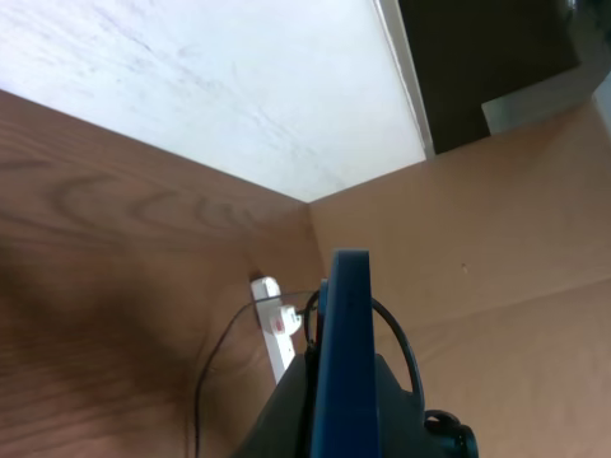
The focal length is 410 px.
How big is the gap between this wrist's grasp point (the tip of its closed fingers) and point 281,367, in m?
0.658

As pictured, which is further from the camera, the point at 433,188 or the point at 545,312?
the point at 433,188

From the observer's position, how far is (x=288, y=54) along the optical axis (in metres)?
0.470

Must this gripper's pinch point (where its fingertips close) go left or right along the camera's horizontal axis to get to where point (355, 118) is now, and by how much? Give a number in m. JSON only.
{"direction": "right", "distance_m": 0.079}

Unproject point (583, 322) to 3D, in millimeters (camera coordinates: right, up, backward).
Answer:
(624, -210, -870)

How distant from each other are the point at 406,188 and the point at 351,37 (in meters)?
0.642

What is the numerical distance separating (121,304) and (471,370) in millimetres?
824

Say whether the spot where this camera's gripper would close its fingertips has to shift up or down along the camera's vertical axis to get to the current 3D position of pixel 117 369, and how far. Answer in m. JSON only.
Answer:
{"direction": "down", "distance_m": 0.110}

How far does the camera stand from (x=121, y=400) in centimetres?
43.0

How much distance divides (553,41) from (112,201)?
0.873 m

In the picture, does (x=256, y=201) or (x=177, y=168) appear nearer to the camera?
(x=177, y=168)

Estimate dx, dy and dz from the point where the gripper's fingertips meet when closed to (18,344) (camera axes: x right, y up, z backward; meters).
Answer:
(-0.242, -0.061, -0.263)

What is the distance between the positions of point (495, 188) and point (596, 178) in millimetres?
215

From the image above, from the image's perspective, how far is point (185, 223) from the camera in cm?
62.5

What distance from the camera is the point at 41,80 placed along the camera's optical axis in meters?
0.420

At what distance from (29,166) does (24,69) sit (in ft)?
0.290

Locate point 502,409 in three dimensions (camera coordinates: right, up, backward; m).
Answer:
(0.462, -0.423, -0.928)

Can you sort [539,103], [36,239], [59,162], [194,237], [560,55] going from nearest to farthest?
1. [36,239]
2. [59,162]
3. [194,237]
4. [560,55]
5. [539,103]

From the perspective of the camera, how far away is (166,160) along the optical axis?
630 millimetres

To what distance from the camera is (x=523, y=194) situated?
93.8cm

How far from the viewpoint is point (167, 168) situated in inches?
24.70

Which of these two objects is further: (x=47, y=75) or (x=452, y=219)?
(x=452, y=219)

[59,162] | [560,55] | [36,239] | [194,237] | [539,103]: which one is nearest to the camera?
[36,239]

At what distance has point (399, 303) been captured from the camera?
1.058m

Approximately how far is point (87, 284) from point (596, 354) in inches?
38.74

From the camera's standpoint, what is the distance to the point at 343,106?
63.6cm

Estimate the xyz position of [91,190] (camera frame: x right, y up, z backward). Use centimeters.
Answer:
(-23.7, 4.3, -47.9)
